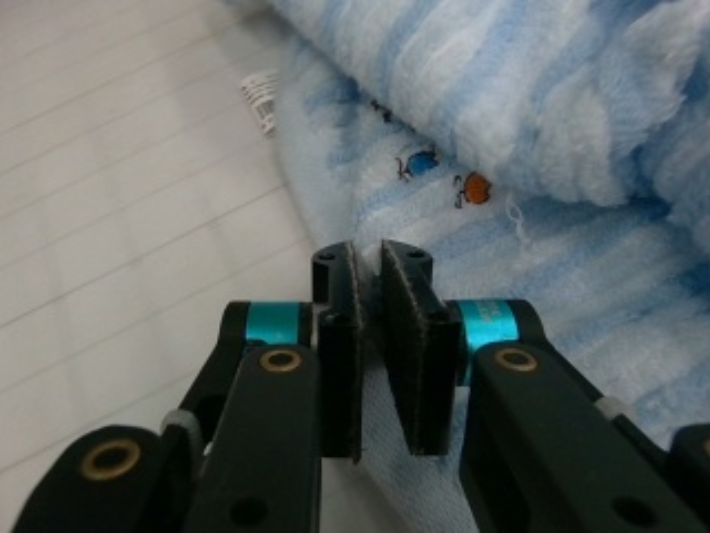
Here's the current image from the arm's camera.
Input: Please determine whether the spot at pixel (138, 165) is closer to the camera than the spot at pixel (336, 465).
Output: No
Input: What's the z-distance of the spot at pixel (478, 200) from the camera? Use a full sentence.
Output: Relative to the camera, the spot at pixel (478, 200) sits at a depth of 0.119 meters.
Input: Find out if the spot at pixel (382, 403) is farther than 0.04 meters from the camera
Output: Yes
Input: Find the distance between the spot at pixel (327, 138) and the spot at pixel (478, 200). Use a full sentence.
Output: Measured in 3D, the distance from the spot at pixel (327, 138) to the spot at pixel (478, 200) is 0.050 meters.
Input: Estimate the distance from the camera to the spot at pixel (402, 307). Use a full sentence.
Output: The distance from the camera to the spot at pixel (402, 307) is 0.086 meters.
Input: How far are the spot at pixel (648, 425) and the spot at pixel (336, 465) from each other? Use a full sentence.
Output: The straight-line distance between the spot at pixel (648, 425) and the spot at pixel (336, 465) is 0.055 meters.
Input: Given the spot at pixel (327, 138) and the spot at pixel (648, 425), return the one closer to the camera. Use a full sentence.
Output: When the spot at pixel (327, 138) and the spot at pixel (648, 425) are compared by distance to the camera, the closer is the spot at pixel (648, 425).
